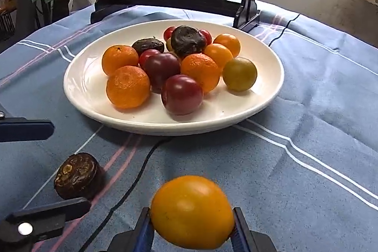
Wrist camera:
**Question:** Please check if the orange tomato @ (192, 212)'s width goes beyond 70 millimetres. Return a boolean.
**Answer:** false

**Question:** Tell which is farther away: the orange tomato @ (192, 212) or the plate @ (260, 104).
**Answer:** the plate

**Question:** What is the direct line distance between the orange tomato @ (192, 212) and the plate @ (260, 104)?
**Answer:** 12.9 centimetres

